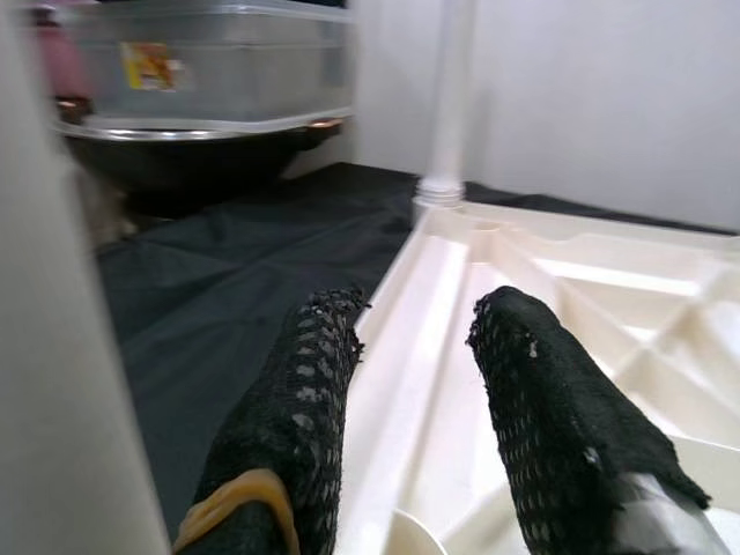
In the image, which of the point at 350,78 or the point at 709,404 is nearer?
the point at 709,404

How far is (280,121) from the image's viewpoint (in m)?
0.539

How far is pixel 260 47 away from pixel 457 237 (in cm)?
29.7

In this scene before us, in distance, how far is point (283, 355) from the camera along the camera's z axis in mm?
72

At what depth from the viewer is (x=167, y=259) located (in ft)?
1.142

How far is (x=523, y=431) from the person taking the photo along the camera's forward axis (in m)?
0.071

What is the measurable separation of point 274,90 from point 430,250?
0.938ft

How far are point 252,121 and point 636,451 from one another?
514mm

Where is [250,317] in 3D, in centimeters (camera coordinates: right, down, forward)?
(-7.6, 2.9, 28.9)

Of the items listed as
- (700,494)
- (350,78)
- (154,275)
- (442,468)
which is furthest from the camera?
(350,78)

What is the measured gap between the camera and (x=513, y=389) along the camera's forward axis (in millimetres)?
76

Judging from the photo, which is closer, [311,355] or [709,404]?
[311,355]

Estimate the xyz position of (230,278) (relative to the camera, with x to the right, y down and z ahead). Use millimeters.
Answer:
(-101, 5, 329)

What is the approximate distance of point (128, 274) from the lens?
32.6 centimetres

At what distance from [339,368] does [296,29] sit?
54.3cm

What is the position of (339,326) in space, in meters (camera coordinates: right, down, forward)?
(-0.006, 0.010, 0.085)

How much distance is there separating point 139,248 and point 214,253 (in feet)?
0.197

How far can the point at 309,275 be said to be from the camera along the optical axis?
0.336 metres

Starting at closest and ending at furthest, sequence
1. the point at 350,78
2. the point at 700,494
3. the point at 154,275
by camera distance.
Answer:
the point at 700,494, the point at 154,275, the point at 350,78

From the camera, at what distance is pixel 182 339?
0.267 meters

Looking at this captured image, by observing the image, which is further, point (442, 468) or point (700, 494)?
point (442, 468)

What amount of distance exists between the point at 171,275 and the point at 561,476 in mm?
317

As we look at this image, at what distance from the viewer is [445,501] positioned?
17.2 cm
